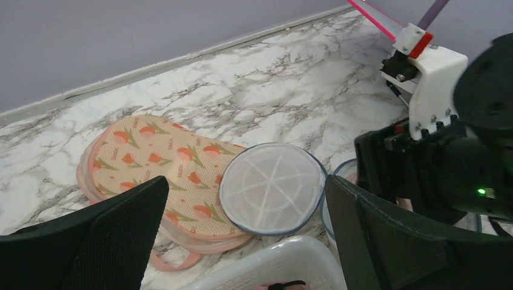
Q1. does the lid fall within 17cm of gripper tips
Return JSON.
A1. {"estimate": false}

